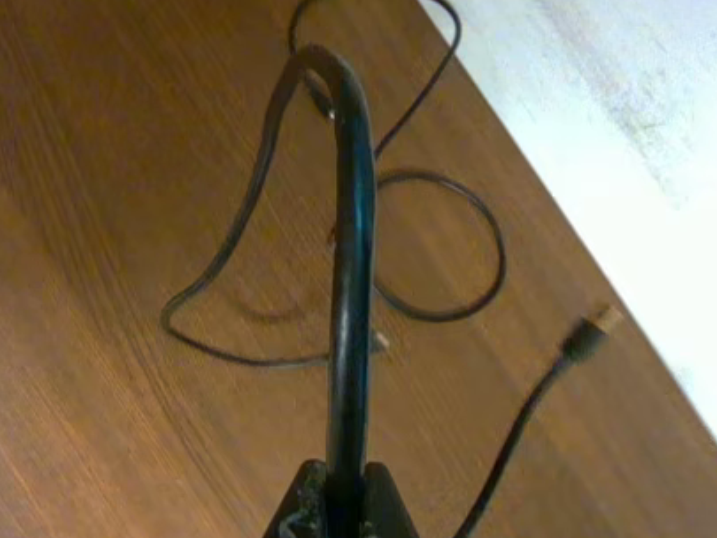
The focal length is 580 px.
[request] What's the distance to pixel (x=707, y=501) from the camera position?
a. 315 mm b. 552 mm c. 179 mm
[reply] b. 552 mm
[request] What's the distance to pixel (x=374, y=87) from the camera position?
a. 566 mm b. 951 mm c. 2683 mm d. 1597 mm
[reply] a. 566 mm
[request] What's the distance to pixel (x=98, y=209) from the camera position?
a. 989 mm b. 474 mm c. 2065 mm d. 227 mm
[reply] b. 474 mm
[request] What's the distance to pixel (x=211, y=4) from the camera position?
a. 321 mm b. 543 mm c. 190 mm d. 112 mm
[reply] b. 543 mm
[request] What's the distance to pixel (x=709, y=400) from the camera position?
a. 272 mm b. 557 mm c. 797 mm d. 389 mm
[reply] b. 557 mm
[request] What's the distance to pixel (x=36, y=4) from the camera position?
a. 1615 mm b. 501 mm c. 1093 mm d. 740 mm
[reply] b. 501 mm
